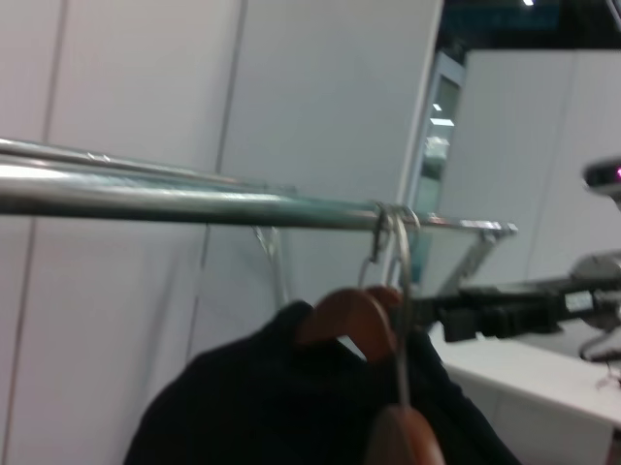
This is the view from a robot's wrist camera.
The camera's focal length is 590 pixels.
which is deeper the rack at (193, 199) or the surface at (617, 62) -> surface at (617, 62)
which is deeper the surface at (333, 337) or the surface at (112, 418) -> surface at (112, 418)
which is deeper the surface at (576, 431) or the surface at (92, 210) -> surface at (576, 431)
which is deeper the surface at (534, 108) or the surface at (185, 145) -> surface at (534, 108)
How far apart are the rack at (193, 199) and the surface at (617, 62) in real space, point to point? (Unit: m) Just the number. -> 2.25
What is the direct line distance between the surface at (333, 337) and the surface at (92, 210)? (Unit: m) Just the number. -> 0.32
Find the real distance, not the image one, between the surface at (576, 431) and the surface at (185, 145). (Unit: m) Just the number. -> 1.47
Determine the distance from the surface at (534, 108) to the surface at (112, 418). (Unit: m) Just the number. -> 1.90
